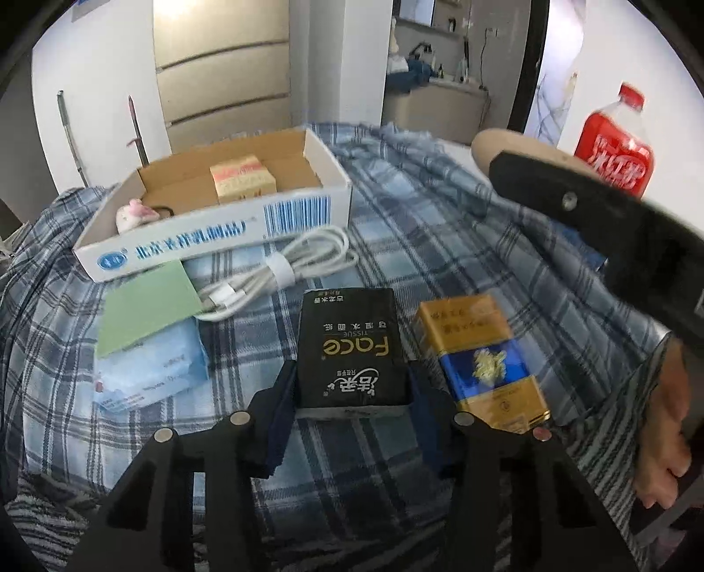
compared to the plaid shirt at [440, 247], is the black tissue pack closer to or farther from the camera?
closer
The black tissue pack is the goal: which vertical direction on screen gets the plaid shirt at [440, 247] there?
down
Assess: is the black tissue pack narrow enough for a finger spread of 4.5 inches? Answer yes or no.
yes
